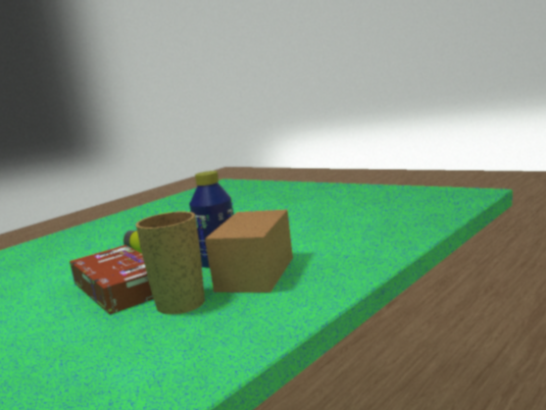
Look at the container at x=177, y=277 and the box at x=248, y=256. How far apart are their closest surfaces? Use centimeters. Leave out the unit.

1

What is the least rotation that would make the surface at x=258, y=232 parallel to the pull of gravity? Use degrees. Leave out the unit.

88

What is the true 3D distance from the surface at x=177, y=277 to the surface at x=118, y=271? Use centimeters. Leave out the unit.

11

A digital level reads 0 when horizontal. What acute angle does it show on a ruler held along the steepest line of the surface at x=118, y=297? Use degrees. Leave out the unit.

90

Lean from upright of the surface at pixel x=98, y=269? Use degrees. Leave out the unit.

90

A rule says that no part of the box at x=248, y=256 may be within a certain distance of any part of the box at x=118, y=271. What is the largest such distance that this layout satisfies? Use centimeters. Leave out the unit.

5

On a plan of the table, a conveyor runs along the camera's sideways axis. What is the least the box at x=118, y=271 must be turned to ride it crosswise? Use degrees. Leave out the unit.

35

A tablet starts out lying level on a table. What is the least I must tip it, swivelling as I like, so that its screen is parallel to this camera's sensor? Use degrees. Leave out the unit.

76

